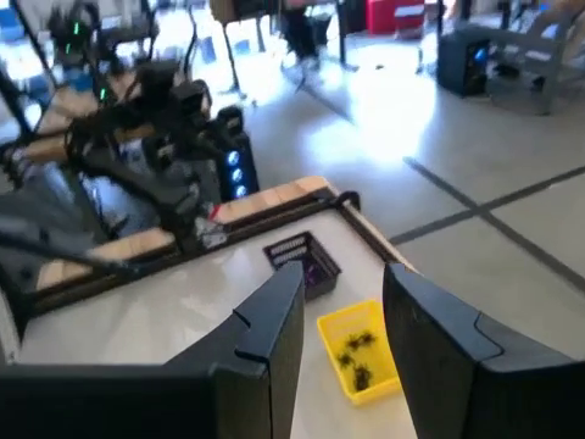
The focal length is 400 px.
What's the depth of pixel <396, 146> in this frame in metres?
~3.22 meters
farther from camera: pixel <507, 223> or pixel <123, 333>?
pixel <507, 223>
Which is nearer in depth, pixel <428, 128> or pixel <418, 201>?
pixel <418, 201>
Calculate the distance from pixel <396, 146> to pixel <393, 54>. Use metres.
~2.28 meters
